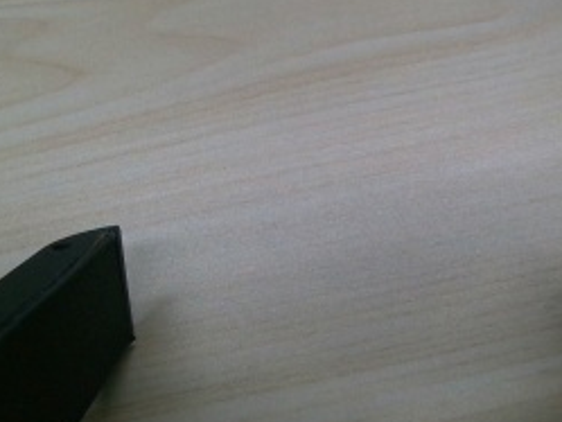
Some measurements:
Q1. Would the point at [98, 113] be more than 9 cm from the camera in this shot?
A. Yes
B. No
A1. A.

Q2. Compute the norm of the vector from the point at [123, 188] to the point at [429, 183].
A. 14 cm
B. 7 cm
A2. B.

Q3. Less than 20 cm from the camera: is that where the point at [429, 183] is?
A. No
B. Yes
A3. B.

